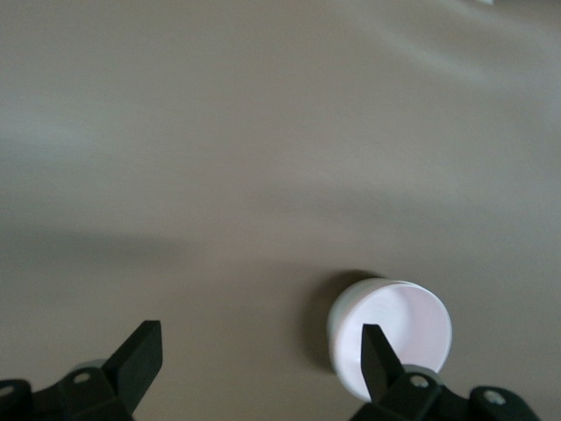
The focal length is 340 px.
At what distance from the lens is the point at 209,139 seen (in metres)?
0.31

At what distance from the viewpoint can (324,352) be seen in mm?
356

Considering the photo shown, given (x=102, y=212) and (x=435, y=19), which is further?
(x=435, y=19)

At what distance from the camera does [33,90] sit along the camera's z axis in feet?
0.93

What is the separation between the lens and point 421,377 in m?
0.11

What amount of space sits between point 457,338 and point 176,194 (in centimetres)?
34.5

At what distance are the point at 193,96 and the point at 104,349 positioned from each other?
0.25 m

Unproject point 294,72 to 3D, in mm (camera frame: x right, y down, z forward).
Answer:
(11, -134, 319)

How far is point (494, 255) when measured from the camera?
382 millimetres

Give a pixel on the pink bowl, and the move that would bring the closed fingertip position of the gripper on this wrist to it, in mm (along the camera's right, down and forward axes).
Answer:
[400,328], offset (130, 54, 181)

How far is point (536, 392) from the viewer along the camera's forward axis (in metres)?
0.41

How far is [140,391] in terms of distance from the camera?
0.13 m

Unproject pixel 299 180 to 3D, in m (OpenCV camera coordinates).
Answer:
(0.016, -0.033, 0.331)

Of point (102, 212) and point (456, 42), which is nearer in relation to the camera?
point (102, 212)

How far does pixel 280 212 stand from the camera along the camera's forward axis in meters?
0.33

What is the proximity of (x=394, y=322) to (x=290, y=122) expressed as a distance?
22.4 centimetres

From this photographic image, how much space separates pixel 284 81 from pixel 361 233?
16.8cm

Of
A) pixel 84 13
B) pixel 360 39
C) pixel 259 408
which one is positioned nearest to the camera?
pixel 84 13
